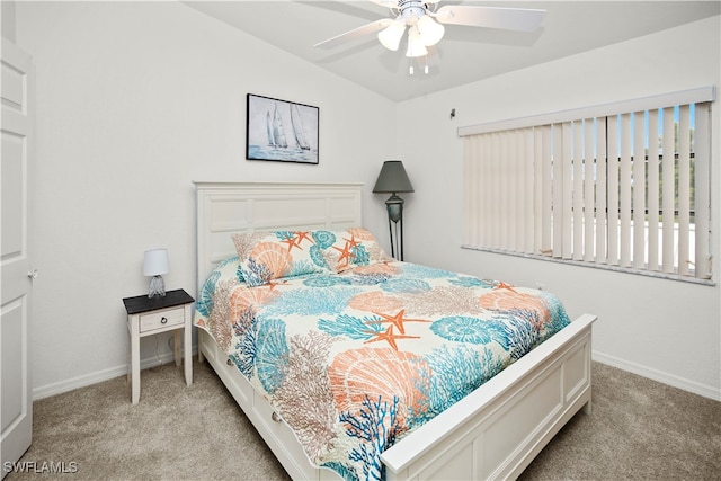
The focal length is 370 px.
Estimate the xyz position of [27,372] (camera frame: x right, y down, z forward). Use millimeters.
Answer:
(-1671, 662, 1875)

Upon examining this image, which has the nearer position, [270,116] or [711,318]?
[711,318]

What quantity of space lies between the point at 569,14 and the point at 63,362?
402 centimetres

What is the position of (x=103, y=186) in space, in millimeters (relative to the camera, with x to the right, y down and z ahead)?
(-1749, -367, 2537)

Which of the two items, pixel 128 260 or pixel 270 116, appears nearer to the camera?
pixel 128 260

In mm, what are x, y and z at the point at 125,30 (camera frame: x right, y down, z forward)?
(-1618, -1443, 2572)

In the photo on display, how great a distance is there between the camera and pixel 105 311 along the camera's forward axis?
8.54 ft

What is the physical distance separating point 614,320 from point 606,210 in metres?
0.84

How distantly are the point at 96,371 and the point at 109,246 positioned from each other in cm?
87

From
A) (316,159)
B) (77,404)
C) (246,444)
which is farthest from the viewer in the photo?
(316,159)

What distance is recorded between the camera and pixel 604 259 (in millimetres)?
2873

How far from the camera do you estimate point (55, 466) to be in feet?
5.87

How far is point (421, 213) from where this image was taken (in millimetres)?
4164

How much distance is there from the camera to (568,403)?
198cm

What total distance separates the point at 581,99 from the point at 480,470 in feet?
8.98

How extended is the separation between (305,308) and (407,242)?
8.34ft

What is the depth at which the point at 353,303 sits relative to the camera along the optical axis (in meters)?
2.07

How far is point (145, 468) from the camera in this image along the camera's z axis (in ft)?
5.86

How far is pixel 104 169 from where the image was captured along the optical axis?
2.54m

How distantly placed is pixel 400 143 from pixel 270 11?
198 cm

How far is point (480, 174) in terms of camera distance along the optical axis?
358 cm

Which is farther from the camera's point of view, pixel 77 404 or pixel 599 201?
pixel 599 201

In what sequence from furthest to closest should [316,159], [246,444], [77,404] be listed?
[316,159]
[77,404]
[246,444]
